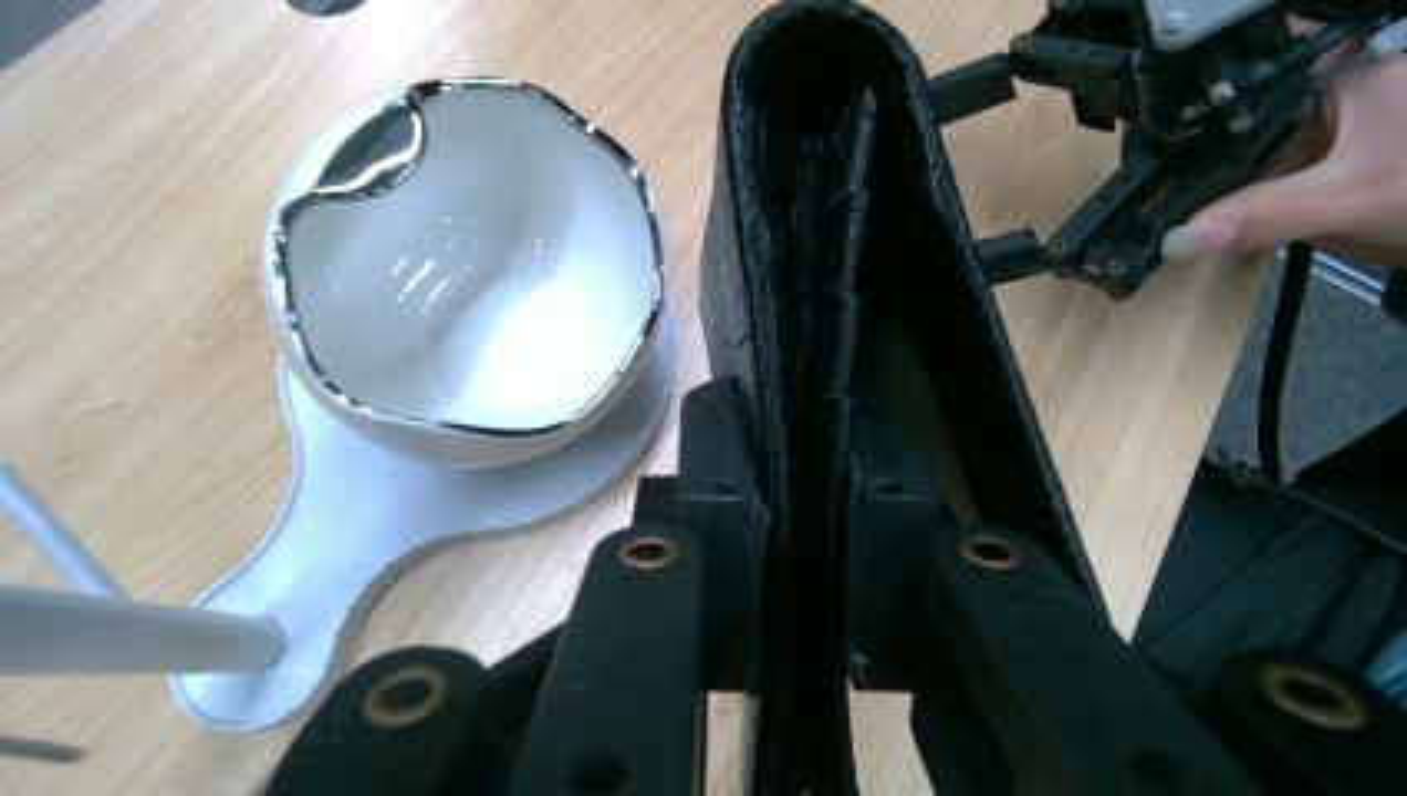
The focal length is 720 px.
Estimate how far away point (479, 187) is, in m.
0.28
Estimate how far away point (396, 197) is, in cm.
24.3
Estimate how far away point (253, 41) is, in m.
0.38
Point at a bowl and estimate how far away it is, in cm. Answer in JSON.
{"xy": [466, 260], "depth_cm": 30.9}
